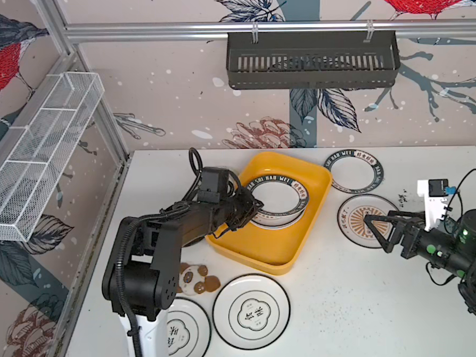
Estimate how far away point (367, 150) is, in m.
1.219
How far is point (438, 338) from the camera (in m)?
0.861
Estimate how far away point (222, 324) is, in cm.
87.6
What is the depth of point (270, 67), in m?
1.067
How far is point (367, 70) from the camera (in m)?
0.938
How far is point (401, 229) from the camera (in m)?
0.651
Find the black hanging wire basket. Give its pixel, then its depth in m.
(368, 58), 0.954 m
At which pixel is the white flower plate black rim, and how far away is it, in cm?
(251, 311), 89.3 cm
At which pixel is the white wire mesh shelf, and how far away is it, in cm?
(76, 94), 93.9 cm
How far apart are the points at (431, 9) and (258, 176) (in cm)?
62.0
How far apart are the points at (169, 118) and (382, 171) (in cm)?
66.5
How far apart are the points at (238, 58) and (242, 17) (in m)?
0.101
